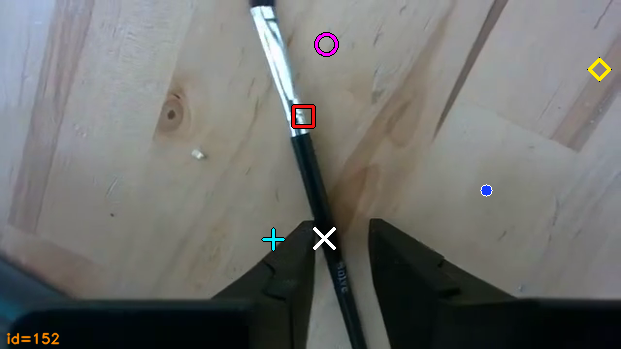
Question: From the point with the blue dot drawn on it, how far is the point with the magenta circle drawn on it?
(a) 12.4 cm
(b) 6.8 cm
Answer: b

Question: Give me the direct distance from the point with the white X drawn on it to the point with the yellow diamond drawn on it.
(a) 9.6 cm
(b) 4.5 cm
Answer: a

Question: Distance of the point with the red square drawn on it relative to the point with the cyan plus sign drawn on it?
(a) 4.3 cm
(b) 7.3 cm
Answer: a

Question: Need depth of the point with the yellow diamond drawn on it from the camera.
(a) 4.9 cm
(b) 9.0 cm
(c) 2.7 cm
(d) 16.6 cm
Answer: b

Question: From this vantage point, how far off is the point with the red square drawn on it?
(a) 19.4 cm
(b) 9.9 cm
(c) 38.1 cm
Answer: b

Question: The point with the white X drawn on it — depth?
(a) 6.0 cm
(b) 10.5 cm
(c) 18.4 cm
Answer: b

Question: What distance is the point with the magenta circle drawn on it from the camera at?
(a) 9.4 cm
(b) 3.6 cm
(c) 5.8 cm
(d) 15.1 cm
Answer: a

